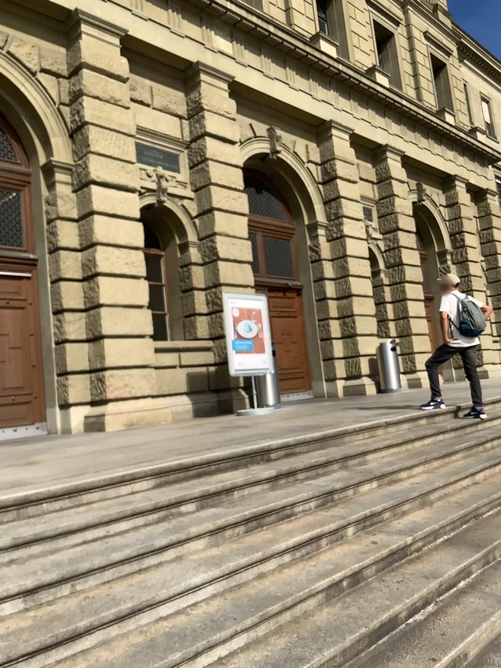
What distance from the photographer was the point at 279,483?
413cm

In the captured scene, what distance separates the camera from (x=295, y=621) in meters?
2.76

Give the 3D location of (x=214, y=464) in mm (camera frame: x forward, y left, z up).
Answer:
(4219, 266, -1035)

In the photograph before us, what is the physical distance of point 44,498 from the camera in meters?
3.30

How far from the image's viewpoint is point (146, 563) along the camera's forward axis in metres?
2.87

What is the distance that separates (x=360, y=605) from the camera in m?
2.94

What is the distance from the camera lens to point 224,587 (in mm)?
2846

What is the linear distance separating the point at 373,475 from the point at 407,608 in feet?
5.27

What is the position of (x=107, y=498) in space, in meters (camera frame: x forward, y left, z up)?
(3.42, 0.87, -1.04)

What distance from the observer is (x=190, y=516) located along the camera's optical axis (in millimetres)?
3291

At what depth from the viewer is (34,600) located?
247 centimetres

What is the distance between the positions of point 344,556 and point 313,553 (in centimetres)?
19

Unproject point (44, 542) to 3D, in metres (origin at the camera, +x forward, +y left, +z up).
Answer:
(2.85, 1.04, -1.10)

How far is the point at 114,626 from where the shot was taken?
8.03ft
